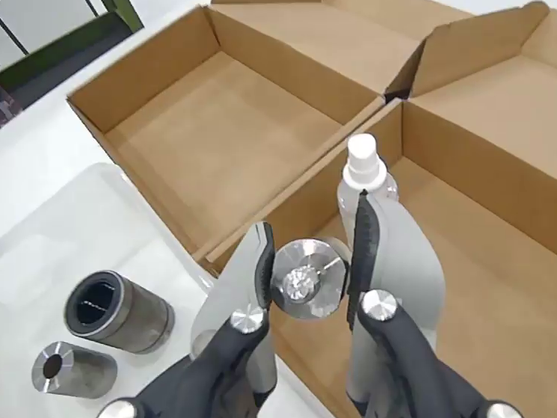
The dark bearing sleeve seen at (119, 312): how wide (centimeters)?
~5.3 cm
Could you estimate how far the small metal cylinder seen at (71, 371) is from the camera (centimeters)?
~26.1 cm
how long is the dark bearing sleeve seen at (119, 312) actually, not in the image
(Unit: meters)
~0.082 m
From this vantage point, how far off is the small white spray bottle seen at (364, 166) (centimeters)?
~19.9 cm
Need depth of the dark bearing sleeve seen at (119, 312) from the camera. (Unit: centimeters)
~25.5 cm
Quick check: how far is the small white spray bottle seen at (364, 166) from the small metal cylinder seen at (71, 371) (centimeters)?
~26.4 cm
